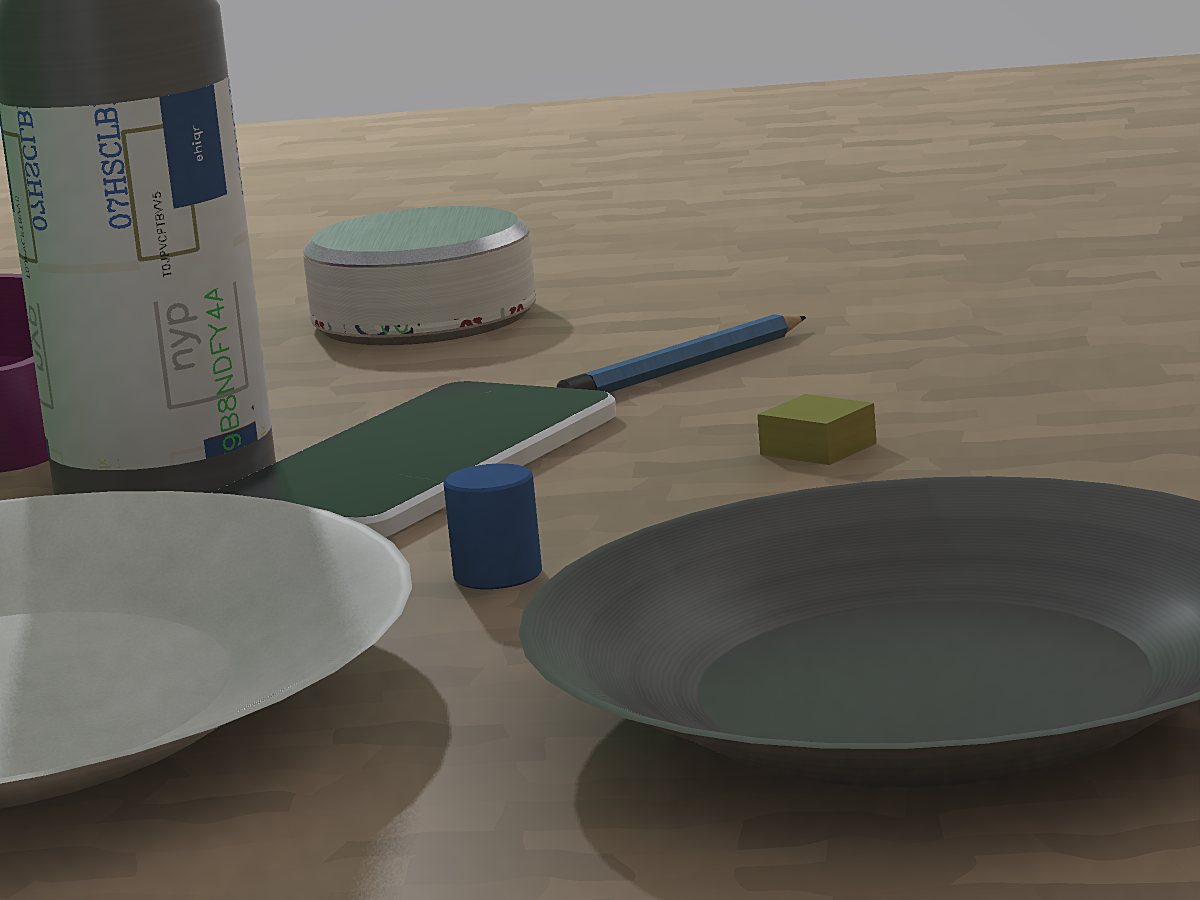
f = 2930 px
**Compute the norm of the vector from the phone seen at (425, 447) to the spot at pixel (200, 761).**
~23.0 centimetres.

**Can you tell how far the spot at pixel (379, 634) is from the camera?**
~69.2 centimetres.

**If you measured from the camera, would the can seen at (419, 275) or the phone seen at (425, 447) be closer?**
The phone.

**Say how far the cylinder seen at (493, 526) is from the plate seen at (890, 626).**
~12.0 centimetres.

**please estimate depth for the cylinder seen at (493, 526)**
~78.4 centimetres.

